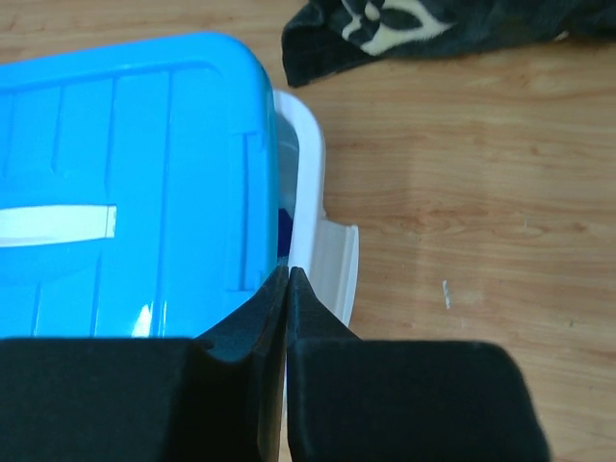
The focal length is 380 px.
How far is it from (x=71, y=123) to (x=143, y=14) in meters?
0.344

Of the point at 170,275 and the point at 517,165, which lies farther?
the point at 517,165

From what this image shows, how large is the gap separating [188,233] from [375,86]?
0.293m

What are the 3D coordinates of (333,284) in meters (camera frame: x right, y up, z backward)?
(0.019, -0.037, -0.246)

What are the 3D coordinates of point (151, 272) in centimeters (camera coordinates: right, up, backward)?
(-8.9, -2.6, -21.5)

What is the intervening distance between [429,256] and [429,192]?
65 mm

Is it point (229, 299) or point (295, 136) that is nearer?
point (229, 299)

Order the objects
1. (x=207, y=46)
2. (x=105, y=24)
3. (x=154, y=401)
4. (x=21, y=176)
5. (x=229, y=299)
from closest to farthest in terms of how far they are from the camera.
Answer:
(x=154, y=401), (x=229, y=299), (x=207, y=46), (x=21, y=176), (x=105, y=24)

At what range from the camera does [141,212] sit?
224 millimetres

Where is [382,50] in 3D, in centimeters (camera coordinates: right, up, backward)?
(8.1, 18.6, -38.9)

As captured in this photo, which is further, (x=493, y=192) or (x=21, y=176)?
(x=493, y=192)

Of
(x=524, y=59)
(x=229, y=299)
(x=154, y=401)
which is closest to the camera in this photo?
(x=154, y=401)

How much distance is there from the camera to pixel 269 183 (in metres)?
0.208

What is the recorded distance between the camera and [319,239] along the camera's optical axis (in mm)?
224

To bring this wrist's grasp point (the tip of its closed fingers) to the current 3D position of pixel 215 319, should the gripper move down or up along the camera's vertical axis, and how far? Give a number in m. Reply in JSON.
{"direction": "down", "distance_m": 0.029}

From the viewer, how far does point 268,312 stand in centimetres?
9.7

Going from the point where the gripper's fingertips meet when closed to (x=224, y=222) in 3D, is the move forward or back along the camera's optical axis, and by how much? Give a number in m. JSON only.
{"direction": "forward", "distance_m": 0.060}

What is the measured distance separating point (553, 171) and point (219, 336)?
1.266ft

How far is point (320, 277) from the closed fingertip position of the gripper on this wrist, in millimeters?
87

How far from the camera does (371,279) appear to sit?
1.231ft

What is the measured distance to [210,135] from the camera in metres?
0.221

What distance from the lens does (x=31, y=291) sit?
230mm

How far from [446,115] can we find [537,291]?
0.195 meters

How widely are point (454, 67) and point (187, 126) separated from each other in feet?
1.009

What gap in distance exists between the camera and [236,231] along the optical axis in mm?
204

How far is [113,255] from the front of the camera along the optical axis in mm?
222

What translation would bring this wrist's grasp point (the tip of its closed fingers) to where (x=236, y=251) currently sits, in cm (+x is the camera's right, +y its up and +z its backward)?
(-3.1, 0.7, -5.3)
